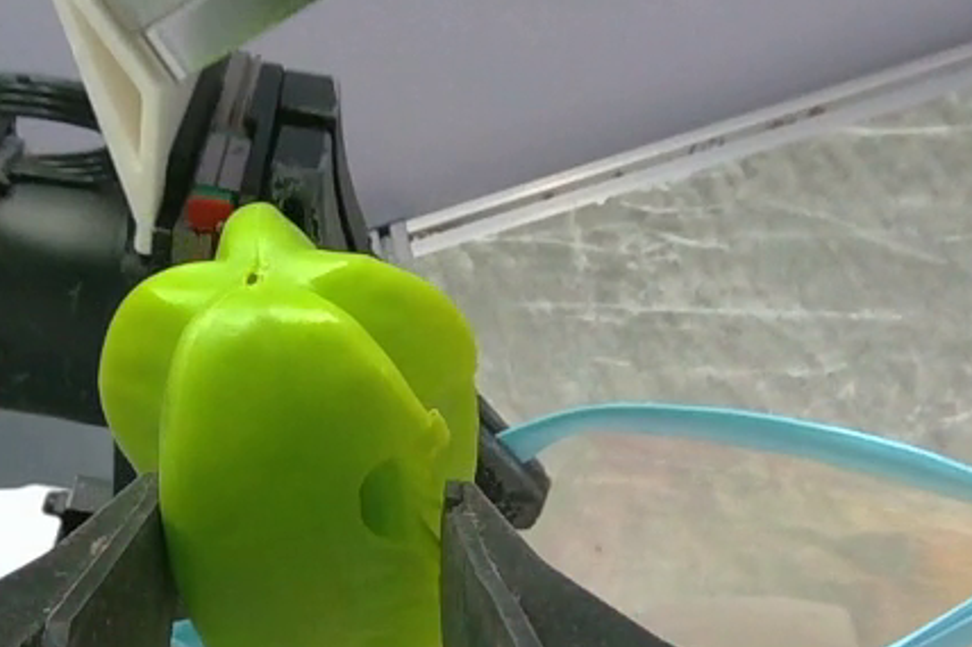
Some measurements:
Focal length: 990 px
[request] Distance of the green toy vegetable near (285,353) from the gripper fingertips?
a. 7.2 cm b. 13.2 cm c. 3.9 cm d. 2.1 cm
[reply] c
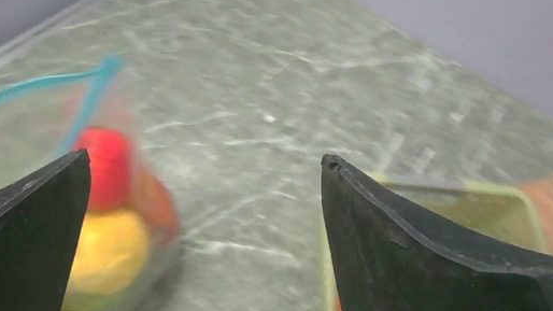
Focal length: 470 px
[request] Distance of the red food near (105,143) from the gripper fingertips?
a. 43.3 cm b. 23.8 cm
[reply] b
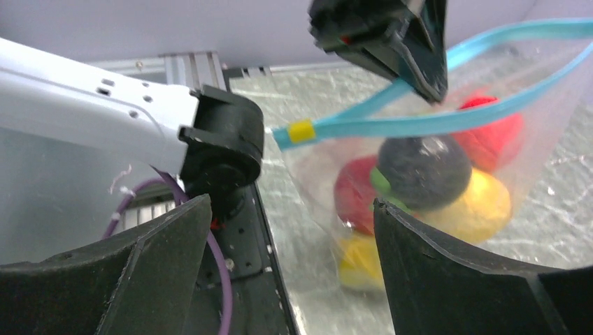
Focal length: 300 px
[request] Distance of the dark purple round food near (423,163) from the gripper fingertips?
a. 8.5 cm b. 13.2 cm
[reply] b
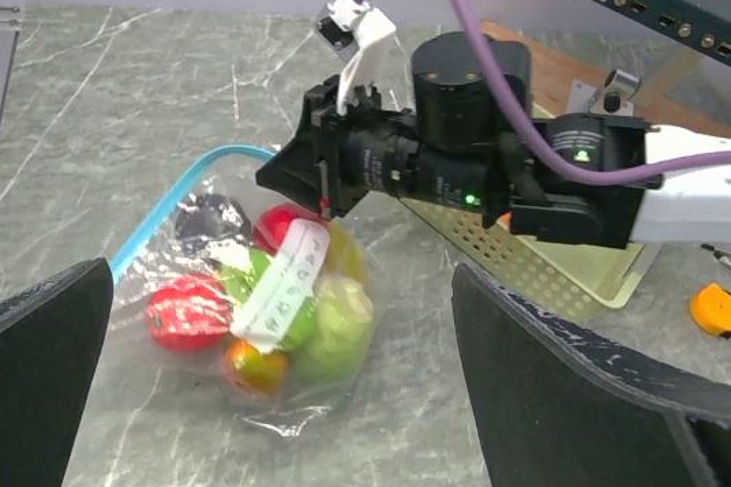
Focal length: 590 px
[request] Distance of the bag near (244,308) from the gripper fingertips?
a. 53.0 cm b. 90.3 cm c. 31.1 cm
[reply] c
